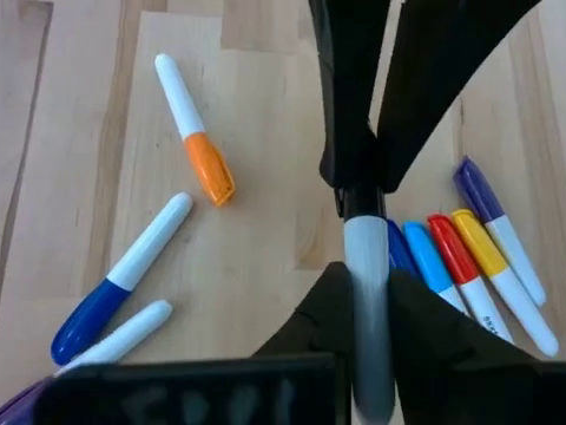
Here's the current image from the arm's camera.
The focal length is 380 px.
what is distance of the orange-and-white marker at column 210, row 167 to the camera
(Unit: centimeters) about 18.5 centimeters
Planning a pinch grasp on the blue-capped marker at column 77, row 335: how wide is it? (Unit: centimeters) about 1.3 centimeters
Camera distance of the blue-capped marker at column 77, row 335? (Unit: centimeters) about 16.0 centimeters
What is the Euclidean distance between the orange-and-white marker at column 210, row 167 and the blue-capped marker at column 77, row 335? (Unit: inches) about 3.6 inches
